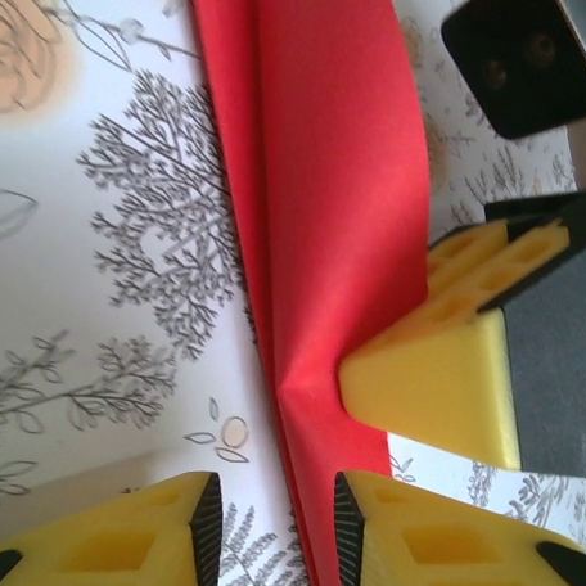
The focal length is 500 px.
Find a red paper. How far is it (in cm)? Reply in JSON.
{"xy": [311, 76], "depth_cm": 10.7}
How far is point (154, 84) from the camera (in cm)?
10.2
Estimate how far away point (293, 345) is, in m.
0.115
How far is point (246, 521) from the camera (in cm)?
11.6
